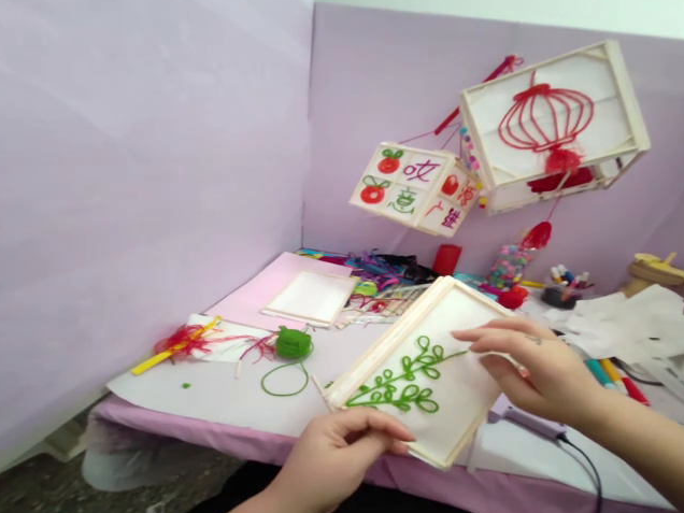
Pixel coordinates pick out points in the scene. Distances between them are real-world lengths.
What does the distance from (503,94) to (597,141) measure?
0.522ft

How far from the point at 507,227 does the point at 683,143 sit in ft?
1.17

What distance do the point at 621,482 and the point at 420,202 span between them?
20.66 inches

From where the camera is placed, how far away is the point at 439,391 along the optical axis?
274 millimetres

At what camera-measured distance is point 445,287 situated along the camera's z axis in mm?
333

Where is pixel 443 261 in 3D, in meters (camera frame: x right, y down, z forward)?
(0.240, 0.017, 0.779)

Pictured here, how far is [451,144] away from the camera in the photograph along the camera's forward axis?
0.67 metres

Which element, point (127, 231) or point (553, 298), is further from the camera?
point (553, 298)

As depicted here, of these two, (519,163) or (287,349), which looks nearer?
(287,349)

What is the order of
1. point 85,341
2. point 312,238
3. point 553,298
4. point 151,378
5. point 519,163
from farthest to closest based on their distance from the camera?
point 312,238 → point 553,298 → point 519,163 → point 151,378 → point 85,341

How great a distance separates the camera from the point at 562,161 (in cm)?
45.4

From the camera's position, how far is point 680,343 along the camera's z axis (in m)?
0.45

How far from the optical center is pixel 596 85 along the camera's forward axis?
1.506 ft

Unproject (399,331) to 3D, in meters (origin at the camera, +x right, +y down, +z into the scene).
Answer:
(0.055, 0.094, 0.306)

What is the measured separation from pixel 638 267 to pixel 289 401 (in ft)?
2.15

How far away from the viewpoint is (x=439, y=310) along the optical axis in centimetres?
31.7

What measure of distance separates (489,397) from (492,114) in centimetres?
50.2

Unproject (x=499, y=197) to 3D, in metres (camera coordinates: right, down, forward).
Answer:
(0.309, -0.150, 0.661)

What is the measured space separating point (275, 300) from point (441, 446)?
1.340 ft

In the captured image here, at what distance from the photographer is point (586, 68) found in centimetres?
46.8

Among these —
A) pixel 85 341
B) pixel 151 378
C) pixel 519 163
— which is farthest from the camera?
pixel 519 163

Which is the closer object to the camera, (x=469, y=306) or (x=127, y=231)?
(x=469, y=306)

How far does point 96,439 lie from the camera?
0.38m
